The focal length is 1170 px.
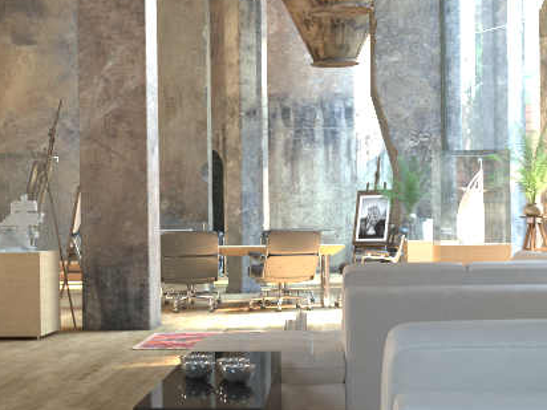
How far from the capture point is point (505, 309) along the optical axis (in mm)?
4881

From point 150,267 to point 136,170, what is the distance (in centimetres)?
88

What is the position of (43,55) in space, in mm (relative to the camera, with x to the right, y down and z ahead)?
(-4771, -3102, 24039)

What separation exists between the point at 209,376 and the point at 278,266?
27.7 ft

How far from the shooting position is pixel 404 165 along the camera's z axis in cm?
1605

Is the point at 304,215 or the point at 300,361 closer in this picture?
the point at 300,361

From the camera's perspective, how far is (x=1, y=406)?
18.9 ft

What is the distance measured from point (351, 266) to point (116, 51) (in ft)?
19.1

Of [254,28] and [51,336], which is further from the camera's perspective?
[254,28]

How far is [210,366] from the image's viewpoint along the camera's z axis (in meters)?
3.87

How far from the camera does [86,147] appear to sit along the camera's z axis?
34.0 ft

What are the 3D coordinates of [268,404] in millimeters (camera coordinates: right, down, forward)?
(-15, 621, 3621)

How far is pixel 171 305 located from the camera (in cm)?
1375

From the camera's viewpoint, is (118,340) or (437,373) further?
(118,340)

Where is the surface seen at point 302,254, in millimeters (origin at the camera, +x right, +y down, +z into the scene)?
(300, 529, 12524)

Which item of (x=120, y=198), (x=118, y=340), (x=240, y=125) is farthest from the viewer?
(x=240, y=125)

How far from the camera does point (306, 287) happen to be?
707 inches

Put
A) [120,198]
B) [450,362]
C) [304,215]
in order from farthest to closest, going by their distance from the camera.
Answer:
1. [304,215]
2. [120,198]
3. [450,362]

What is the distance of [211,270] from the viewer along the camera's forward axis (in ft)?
41.1

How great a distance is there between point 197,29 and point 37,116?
7.64 metres

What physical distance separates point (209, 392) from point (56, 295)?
665 centimetres

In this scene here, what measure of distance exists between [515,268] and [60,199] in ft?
64.9

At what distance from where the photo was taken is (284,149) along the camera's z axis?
77.9ft
